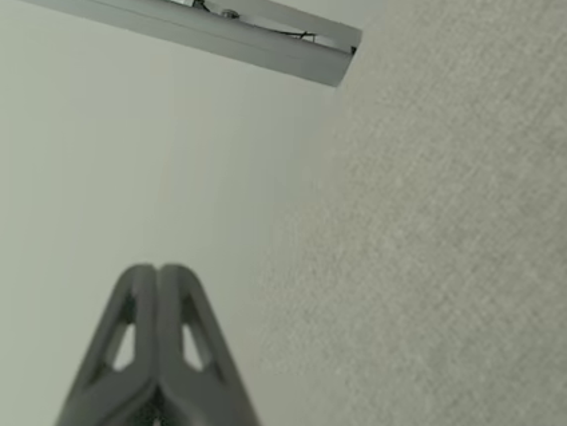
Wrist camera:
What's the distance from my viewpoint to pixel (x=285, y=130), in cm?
73.6
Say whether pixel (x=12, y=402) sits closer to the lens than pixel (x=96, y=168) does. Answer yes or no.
no
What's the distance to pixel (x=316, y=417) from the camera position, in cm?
30.2
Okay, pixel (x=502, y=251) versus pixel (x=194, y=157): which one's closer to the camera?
pixel (x=502, y=251)
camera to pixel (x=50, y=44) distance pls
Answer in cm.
64.4
